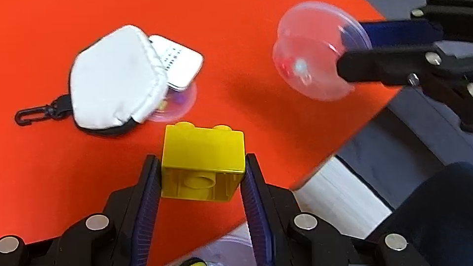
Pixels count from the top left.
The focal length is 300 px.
If a strip of tape covers one side edge of the picture far enough to hide the yellow building block seen at column 204, row 162 but not the white pouch, which edge is it on: left or right?
=> right
Flicking between left and right images of a stereo camera here, which would appear to jump less: the white pouch or the yellow building block seen at column 204, row 162?
=> the white pouch
Suppose the yellow building block seen at column 204, row 162 leans over sideways onto the white pouch. Which side of the yellow building block seen at column 204, row 162 should be propped, left or right, camera's view?
=> left
In top-left-origin pixel coordinates, is the y of the white pouch minus the y of the yellow building block seen at column 204, row 162 negative or positive?
=> negative
